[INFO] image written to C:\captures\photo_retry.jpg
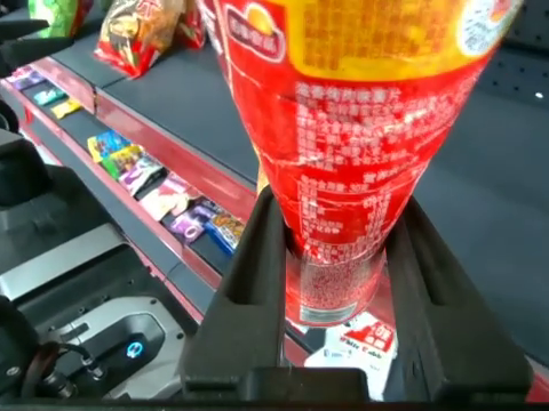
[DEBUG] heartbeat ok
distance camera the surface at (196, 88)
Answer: approx. 22.6 in
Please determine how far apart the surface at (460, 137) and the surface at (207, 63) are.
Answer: approx. 16.8 in
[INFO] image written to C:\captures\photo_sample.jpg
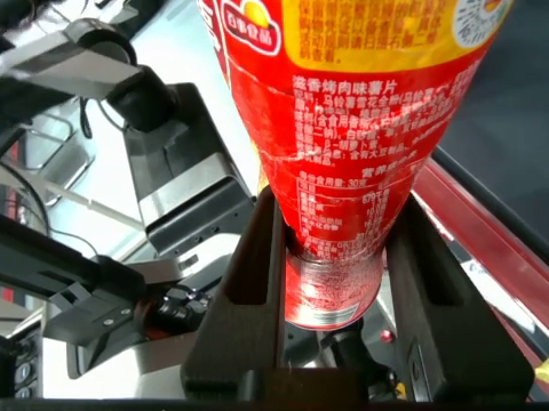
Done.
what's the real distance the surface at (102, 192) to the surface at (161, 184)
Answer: approx. 79.0 in
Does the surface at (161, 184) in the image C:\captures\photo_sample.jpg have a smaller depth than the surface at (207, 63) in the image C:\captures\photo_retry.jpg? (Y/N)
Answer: Y
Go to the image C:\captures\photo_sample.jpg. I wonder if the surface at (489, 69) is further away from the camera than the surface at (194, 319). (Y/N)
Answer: N
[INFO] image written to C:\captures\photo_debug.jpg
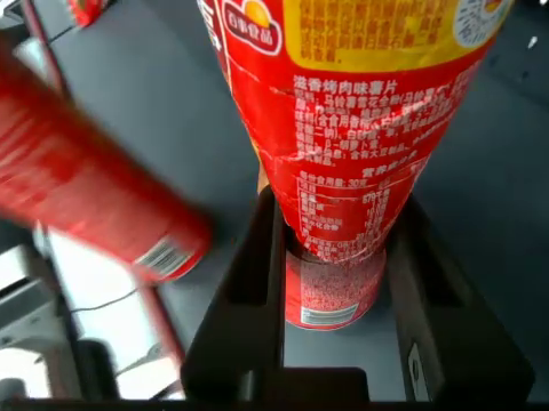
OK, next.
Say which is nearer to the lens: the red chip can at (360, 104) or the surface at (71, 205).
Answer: the red chip can at (360, 104)
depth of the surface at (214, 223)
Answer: approx. 11.4 in
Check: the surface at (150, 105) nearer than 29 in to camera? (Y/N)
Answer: Y
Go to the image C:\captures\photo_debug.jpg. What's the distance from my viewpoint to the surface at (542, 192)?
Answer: approx. 8.6 in
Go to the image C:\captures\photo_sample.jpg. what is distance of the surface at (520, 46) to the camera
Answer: approx. 10.3 in
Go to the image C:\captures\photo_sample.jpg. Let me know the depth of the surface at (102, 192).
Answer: approx. 92.2 in
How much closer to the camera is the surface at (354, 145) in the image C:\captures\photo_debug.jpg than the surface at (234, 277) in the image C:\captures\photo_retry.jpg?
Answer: 0.9 in
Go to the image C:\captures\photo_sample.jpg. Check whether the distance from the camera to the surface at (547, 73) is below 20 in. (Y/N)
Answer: Y
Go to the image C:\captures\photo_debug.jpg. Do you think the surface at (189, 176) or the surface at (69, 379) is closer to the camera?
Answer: the surface at (189, 176)
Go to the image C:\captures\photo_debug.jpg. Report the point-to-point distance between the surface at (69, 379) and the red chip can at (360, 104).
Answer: approx. 17.6 in
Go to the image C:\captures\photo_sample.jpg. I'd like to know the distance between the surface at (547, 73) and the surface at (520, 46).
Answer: approx. 1.3 in
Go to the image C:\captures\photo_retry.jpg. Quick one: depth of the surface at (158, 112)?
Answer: approx. 21.3 in
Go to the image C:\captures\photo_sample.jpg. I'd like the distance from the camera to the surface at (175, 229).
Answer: approx. 19.7 in
